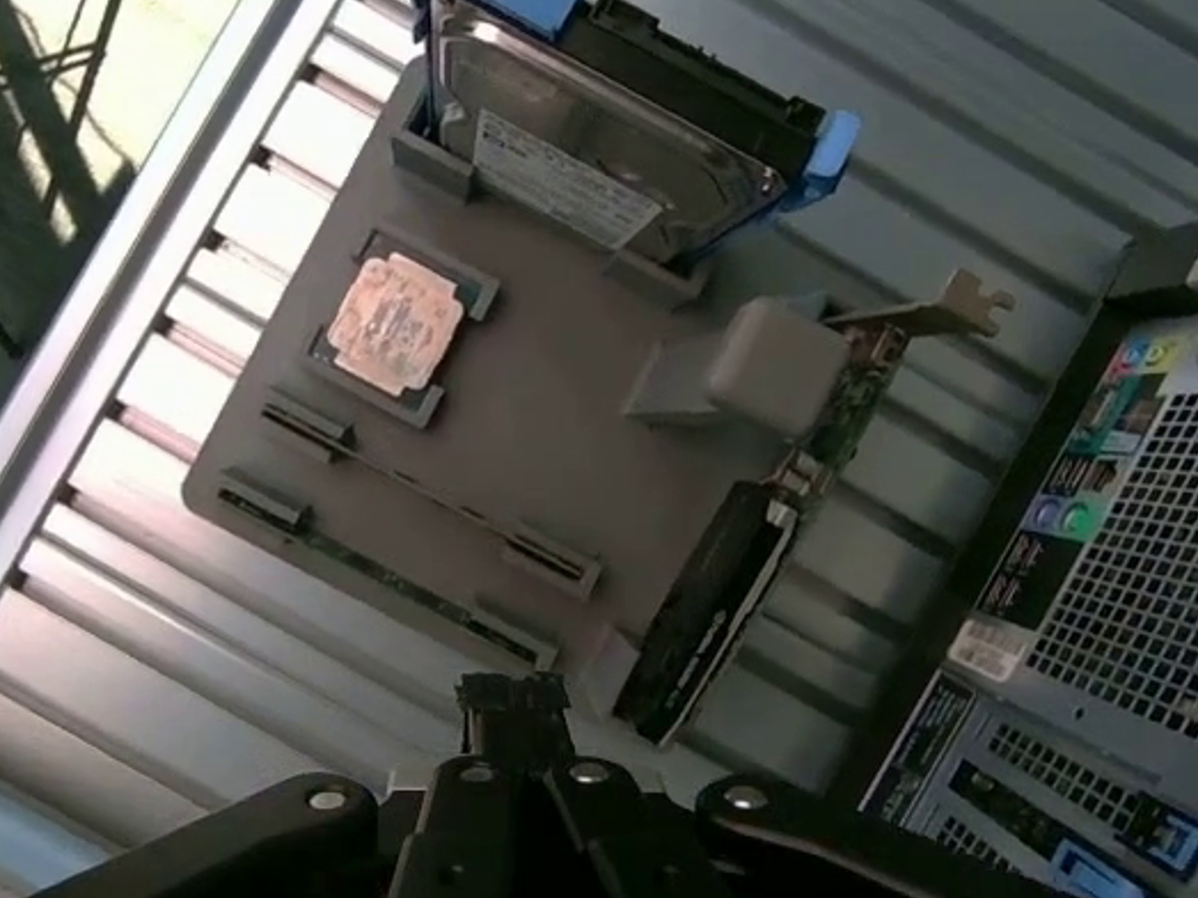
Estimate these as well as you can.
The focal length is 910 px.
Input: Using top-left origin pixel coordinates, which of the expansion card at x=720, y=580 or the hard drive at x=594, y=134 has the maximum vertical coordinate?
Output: the expansion card
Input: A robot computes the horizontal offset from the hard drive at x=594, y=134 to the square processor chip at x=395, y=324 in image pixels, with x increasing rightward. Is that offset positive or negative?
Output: negative
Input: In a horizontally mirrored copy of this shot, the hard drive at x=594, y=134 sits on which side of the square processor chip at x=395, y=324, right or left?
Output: left
